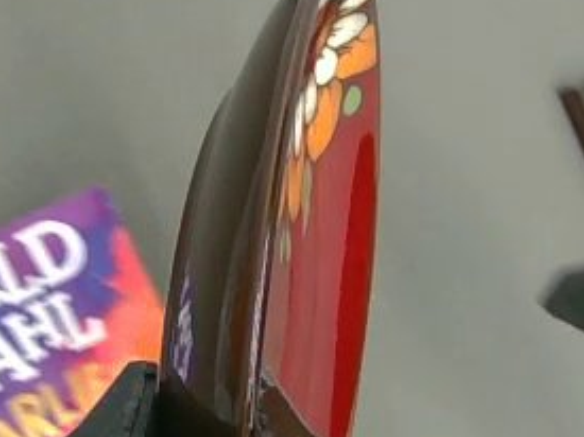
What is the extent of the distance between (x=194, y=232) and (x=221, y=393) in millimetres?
24

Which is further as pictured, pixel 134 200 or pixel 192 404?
pixel 134 200

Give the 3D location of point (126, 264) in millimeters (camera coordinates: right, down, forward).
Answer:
(-68, 19, 335)

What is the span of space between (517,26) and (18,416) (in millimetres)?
419

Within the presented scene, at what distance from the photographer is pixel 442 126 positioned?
1.647 ft

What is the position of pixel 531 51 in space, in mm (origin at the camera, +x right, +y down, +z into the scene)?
(155, -108, 572)

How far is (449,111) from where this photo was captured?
1.671ft

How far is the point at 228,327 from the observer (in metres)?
0.109

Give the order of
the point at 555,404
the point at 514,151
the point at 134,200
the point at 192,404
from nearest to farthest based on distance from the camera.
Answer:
1. the point at 192,404
2. the point at 134,200
3. the point at 555,404
4. the point at 514,151

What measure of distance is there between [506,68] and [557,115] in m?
0.048

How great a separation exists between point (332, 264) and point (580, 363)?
0.353m

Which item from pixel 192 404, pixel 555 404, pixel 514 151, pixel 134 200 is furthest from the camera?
pixel 514 151

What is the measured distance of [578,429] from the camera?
0.490m

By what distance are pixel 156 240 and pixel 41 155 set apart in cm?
6.3

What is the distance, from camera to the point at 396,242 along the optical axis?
17.90 inches

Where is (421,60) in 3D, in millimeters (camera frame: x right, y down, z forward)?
(75, -93, 510)

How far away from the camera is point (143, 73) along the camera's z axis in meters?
0.398

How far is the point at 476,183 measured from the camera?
504mm

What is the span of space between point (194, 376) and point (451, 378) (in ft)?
1.156

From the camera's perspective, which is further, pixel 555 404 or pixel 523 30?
pixel 523 30

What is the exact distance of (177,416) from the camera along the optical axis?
11.7 cm

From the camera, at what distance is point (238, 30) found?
43.9cm

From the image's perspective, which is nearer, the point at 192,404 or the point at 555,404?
the point at 192,404
